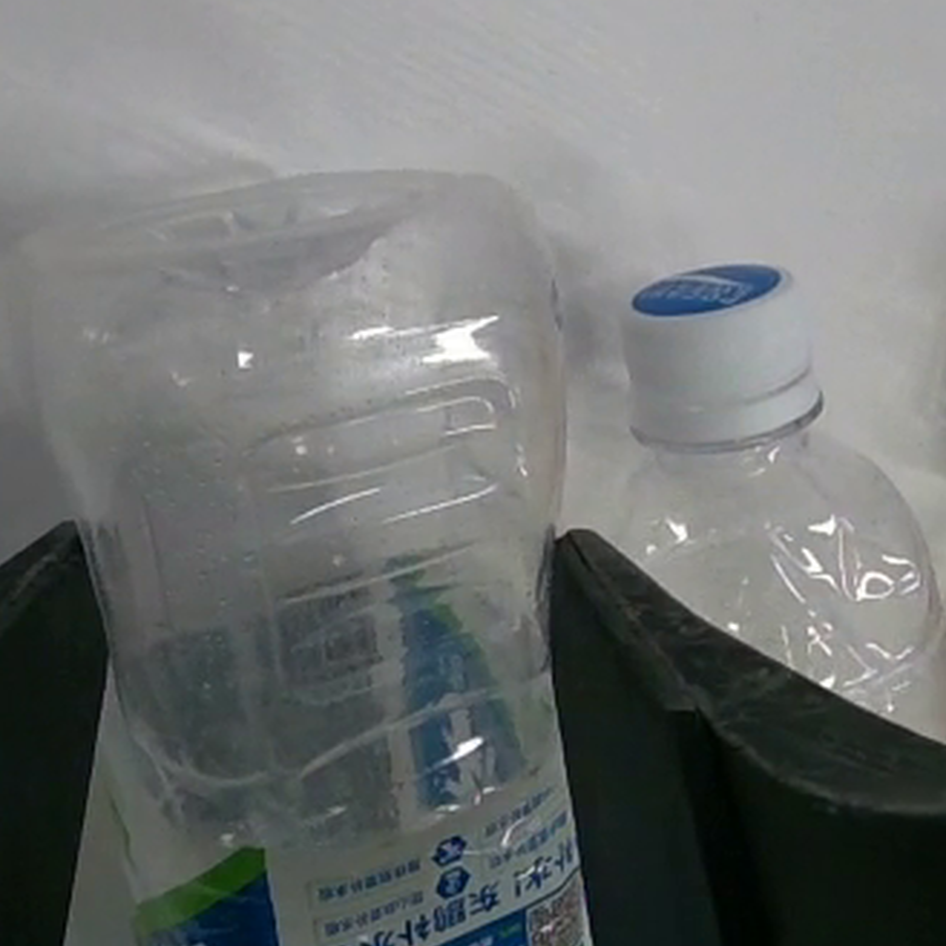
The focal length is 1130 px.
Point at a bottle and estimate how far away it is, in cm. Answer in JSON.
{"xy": [769, 527], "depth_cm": 18.6}
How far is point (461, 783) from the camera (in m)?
0.147
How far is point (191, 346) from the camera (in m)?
0.156
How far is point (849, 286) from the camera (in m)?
0.250
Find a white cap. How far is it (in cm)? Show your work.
Pixel: (720, 340)
Endpoints: (629, 370), (808, 340)
Size in pixels = √((808 − 629)² + (370 − 340)²) = 181 px
True size ≈ 2.9 cm
Distance from the camera = focal length × true size ÷ size in pixels = 1130 × 2.9 ÷ 181 = 18.1 cm
